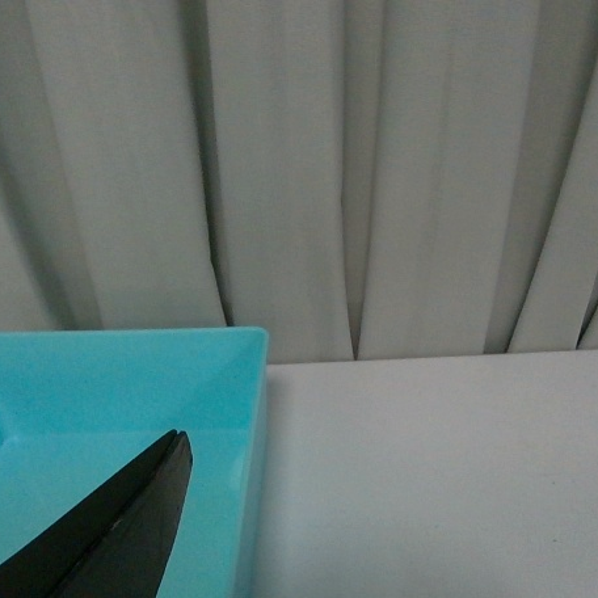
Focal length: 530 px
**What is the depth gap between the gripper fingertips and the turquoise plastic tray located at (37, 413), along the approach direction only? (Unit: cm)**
26.6 centimeters.

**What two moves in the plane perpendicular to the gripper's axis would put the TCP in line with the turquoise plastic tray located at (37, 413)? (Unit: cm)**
Left 26.9 centimeters / down 21.8 centimeters.

